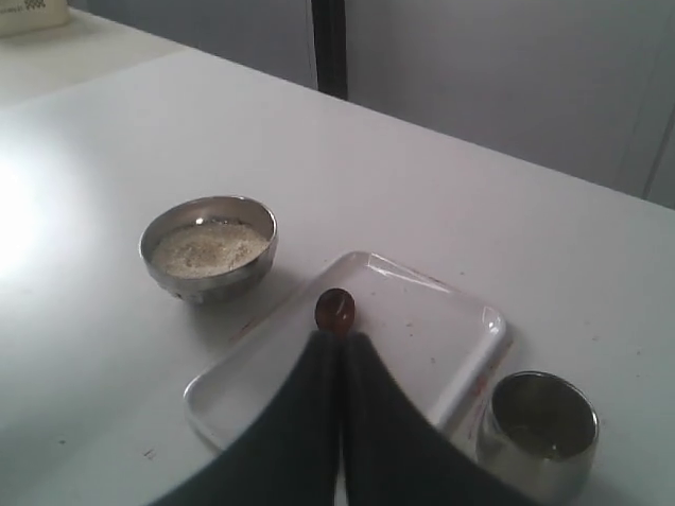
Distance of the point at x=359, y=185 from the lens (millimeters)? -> 726
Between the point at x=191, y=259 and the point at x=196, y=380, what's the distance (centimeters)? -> 12.7
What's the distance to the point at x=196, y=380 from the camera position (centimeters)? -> 48.0
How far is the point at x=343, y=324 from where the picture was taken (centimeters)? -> 50.7
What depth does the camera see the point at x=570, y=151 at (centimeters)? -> 99.3
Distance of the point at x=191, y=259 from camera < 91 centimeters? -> yes
